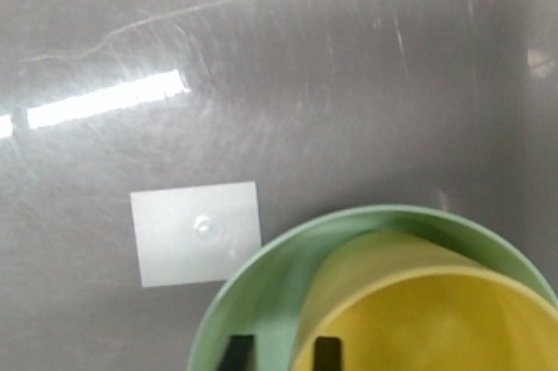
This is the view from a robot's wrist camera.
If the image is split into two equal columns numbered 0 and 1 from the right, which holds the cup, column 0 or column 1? column 0
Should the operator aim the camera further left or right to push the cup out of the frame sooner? left
